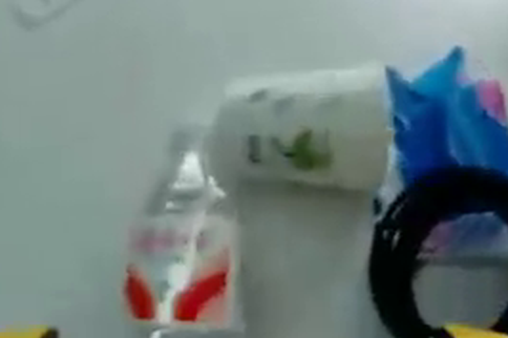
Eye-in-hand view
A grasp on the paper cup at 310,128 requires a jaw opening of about 5.4cm.
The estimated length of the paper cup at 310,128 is 8.7cm.
